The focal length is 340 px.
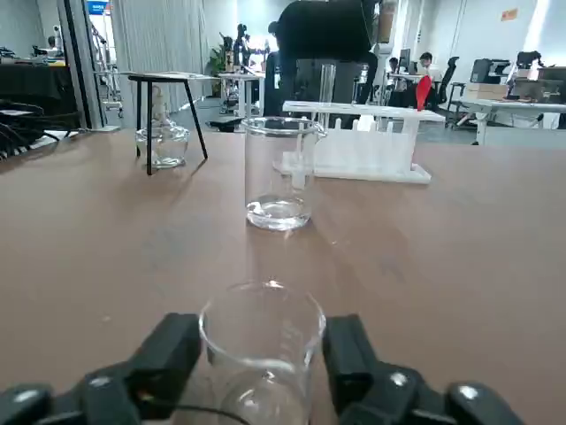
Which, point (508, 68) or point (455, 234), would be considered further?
point (508, 68)

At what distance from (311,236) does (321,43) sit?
1.314 metres

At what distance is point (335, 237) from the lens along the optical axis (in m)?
0.333

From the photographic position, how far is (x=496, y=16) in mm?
5277

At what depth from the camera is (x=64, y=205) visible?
1.222 ft

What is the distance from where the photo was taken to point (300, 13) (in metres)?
1.368

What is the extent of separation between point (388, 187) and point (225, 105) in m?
5.606

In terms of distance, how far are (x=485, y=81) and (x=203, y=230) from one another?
103.18 inches

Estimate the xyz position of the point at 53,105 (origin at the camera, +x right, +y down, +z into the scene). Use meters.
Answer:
(-2.563, -1.218, 3.741)

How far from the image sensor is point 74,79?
68.5 centimetres

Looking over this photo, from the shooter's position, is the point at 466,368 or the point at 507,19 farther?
the point at 507,19

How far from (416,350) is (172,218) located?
25.9cm

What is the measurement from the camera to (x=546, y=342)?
0.214 metres

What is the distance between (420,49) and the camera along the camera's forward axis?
5953 mm

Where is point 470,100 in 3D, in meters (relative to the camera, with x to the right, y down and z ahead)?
(1.286, -0.803, 2.357)

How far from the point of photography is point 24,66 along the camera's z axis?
3.631 metres

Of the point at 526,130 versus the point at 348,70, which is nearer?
the point at 348,70

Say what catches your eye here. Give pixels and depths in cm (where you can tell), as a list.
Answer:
- beaker (262, 341)
- graduated cylinder (279, 173): 32.0 cm
